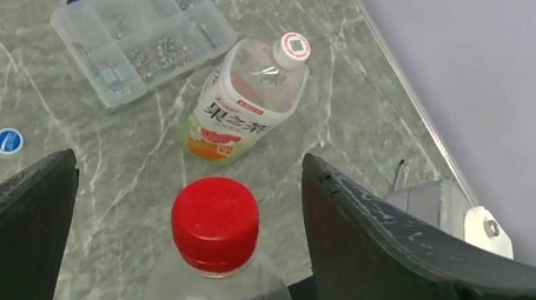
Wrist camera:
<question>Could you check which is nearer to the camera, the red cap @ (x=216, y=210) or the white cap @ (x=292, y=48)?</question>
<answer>The red cap</answer>
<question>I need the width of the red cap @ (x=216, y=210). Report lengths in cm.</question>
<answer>~3.0 centimeters</answer>
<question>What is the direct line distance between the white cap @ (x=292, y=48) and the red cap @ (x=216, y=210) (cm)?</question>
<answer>~29.0 centimeters</answer>
